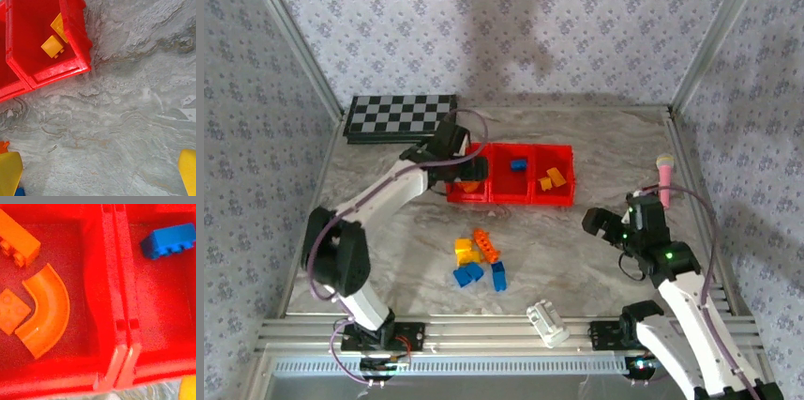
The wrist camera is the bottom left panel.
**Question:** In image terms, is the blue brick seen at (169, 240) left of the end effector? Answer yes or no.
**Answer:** No.

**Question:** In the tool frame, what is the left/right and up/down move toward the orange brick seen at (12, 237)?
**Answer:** 5.7cm to the left, then 3.5cm up.

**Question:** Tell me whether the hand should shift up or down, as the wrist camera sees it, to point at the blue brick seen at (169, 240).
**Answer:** Up.

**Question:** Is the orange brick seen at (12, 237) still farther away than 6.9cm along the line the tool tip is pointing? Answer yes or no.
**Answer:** Yes.

